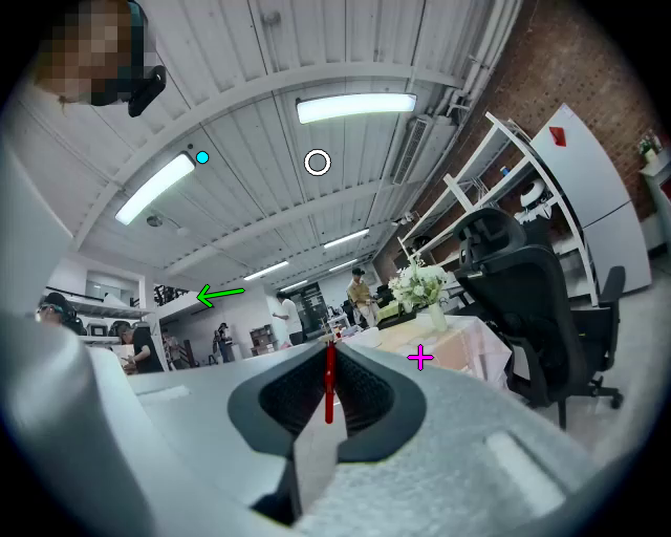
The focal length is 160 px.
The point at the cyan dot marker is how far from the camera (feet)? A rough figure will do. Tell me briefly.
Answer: It's 4 feet away.
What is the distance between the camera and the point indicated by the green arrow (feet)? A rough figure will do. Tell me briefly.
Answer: About 14 feet.
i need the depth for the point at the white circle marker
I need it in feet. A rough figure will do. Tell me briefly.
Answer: Somewhere near 6 feet.
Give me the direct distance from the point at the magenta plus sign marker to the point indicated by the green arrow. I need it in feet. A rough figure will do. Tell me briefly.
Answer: Close to 20 feet.
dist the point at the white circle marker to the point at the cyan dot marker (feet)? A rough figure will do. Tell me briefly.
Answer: The distance is about 5 feet.
